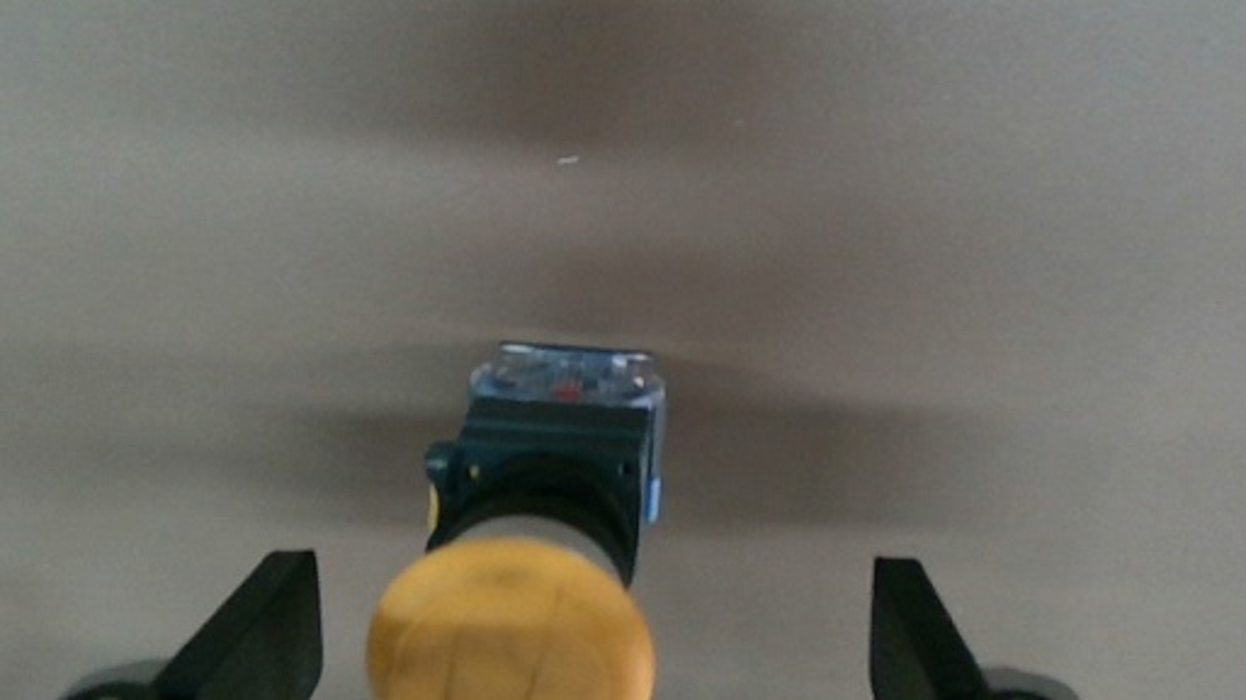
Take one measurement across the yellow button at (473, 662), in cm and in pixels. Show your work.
Physical size ~ 3.8 cm
Edge pixels: (367, 662), (654, 662)
Apparent size = 654 - 367 = 287 px
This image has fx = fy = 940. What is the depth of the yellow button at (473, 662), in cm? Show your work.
Depth = focal length * physical size / apparent size = 940 * 3.8 / 287 = 12.4 cm
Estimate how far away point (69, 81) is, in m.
0.176
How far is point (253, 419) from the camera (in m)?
0.196
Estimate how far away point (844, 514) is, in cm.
20.3
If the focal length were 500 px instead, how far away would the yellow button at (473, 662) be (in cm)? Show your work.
Depth = focal length * physical size / apparent size = 500 * 3.8 / 287 = 6.6 cm
